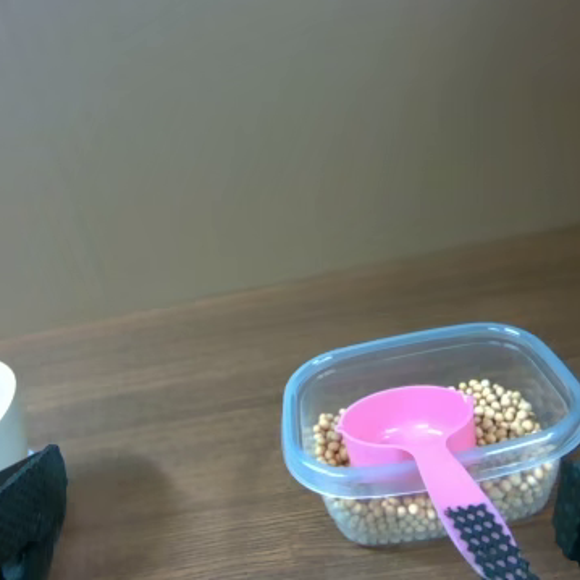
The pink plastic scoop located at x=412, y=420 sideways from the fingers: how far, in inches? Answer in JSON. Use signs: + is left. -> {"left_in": -2.2}
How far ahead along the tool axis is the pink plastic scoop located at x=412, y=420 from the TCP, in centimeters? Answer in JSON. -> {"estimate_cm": 18.8}
